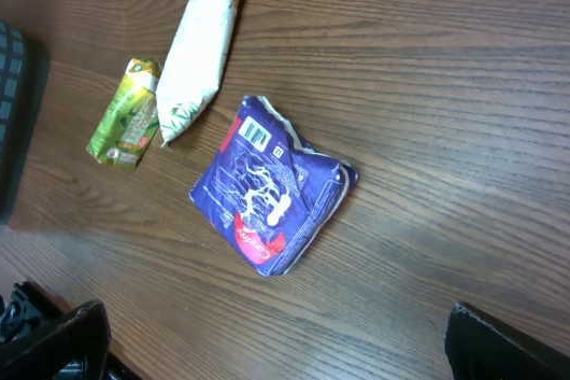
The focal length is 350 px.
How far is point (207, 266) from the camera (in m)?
0.415
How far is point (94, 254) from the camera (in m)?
0.509
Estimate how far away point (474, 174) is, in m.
0.292
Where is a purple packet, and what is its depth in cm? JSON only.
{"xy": [272, 187], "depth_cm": 30.9}
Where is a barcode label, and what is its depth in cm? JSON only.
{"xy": [251, 130], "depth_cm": 32.2}
